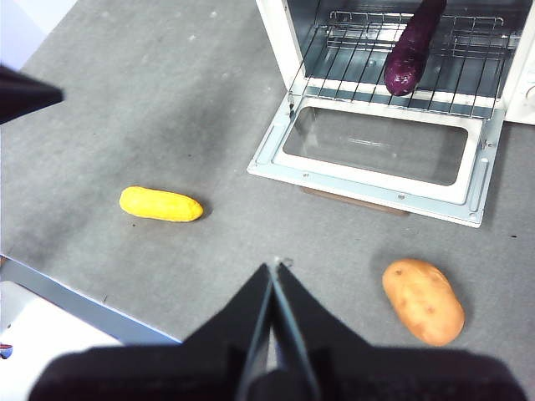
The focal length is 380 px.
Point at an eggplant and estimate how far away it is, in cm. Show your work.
Location: (409, 49)
Endpoints: (398, 40), (428, 50)
Span in the image = sqrt((428 - 398)^2 + (50 - 40)^2) = 32 px
True span ≈ 3.7 cm
Distance = focal length * true span / span in the image = 380 * 3.7 / 32 = 43.9 cm
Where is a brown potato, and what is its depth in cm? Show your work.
Location: (422, 301)
Endpoints: (398, 315), (451, 285)
Span in the image = sqrt((451 - 398)^2 + (315 - 285)^2) = 61 px
True span ≈ 6.1 cm
Distance = focal length * true span / span in the image = 380 * 6.1 / 61 = 38.0 cm
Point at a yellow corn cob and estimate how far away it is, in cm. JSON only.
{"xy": [160, 205], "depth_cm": 52.7}
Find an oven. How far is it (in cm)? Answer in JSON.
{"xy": [284, 34], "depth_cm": 47.9}
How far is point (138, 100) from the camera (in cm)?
69.9
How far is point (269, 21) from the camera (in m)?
0.466
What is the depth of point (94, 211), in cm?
60.5
